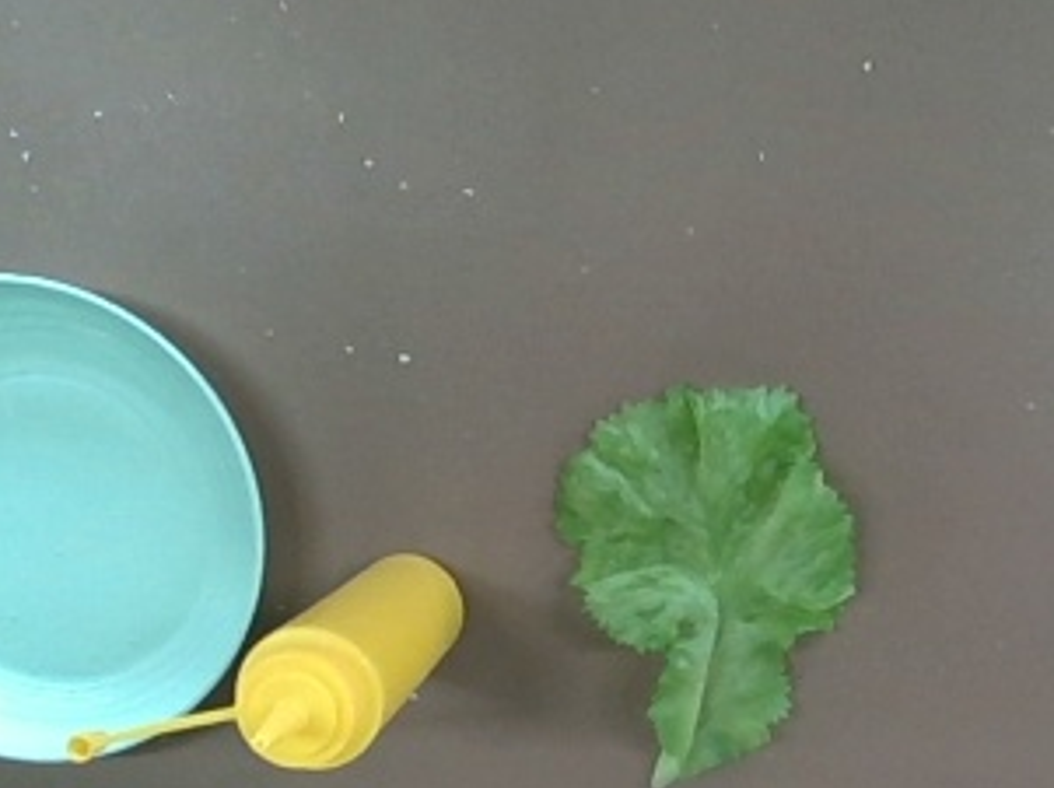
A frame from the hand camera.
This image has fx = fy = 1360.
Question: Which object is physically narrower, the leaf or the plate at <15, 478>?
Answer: The leaf

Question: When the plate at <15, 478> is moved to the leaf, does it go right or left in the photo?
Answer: Right

